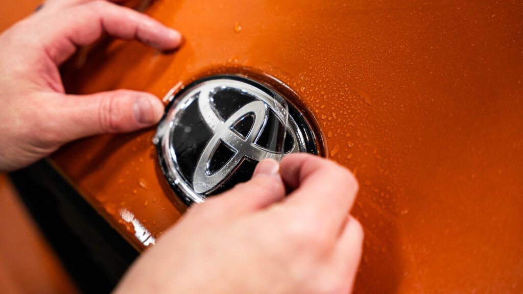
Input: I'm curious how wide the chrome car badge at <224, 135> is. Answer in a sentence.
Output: The physical width of the chrome car badge at <224, 135> comes out to 90mm.
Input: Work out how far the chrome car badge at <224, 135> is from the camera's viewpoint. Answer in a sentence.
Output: Along the camera's viewing axis, the chrome car badge at <224, 135> is 237mm out.
